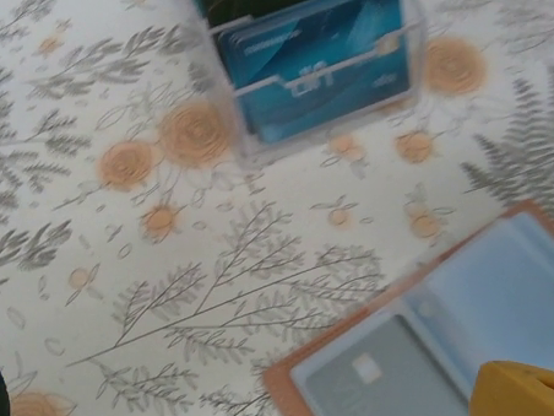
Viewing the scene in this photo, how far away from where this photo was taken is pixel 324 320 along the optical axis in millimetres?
230

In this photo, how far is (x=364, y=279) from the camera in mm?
238

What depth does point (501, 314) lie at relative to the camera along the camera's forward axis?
220 mm

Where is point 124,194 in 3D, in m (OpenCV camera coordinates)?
(-0.080, -0.007, 0.248)

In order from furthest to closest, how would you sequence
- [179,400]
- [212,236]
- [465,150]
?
[465,150], [212,236], [179,400]

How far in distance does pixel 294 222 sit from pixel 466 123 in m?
0.109

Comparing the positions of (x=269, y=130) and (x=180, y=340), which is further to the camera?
(x=269, y=130)

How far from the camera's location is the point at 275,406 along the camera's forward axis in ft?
0.706

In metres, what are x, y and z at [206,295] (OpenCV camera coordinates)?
(-0.034, 0.042, 0.231)

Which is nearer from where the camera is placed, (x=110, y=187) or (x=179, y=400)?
(x=179, y=400)

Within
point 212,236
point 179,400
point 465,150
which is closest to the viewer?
point 179,400

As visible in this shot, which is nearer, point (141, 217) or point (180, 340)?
point (180, 340)

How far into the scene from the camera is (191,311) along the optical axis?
0.748 ft

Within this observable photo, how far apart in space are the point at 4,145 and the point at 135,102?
0.077 meters

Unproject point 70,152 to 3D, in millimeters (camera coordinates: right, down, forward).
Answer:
(-114, -30, 255)

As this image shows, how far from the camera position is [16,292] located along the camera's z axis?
8.93 inches

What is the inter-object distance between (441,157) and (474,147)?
0.019 metres

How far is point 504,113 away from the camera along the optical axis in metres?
0.274

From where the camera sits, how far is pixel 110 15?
0.947 ft

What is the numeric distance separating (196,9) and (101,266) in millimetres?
135

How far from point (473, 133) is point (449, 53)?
0.052 meters

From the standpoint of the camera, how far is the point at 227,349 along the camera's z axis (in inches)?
8.77

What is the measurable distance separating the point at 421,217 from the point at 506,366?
164 millimetres
